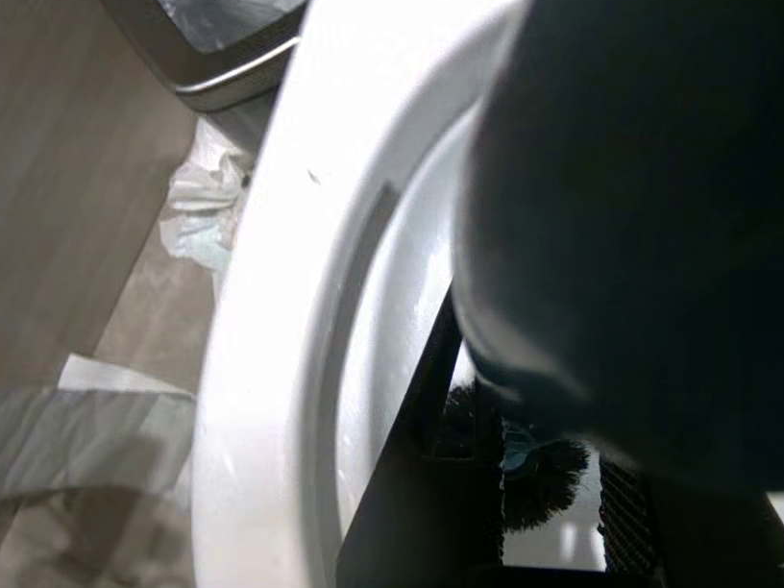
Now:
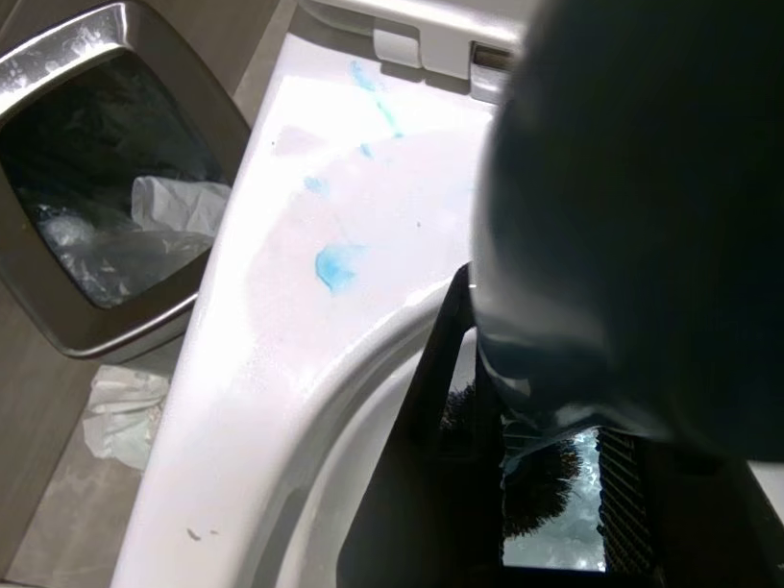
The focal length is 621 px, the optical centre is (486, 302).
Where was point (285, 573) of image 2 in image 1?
[379, 268]
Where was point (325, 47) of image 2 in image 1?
out of view
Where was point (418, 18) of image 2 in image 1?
out of view
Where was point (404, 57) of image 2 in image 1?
out of view
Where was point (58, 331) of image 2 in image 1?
[162, 66]
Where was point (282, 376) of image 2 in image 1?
[399, 47]
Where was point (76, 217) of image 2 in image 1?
out of view
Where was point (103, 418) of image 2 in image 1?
[178, 220]
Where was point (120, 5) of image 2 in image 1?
out of view
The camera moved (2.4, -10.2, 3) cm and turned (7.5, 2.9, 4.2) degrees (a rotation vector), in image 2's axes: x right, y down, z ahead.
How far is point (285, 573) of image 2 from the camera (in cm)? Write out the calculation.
In image 1: (379, 268)
Lens distortion: small
With the camera's turn undone = (379, 268) rotated by (-7.5, -2.9, -4.2) degrees = (347, 359)
Disparity in y = 359 - 573 = -214 px
Pixels from centre = 359 - 302 = 57 px
Depth = (focal length * move down - pixels from centre * move ahead) / disparity = (621 * (-10.2) - 57 * 3) / (-214) = (-6334.2 - 171) / (-214) = -6505.2 / (-214) = 30.4 cm
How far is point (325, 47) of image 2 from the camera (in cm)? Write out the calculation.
In image 1: out of view, so can't triangulate
Estimated depth: about 27.5 cm
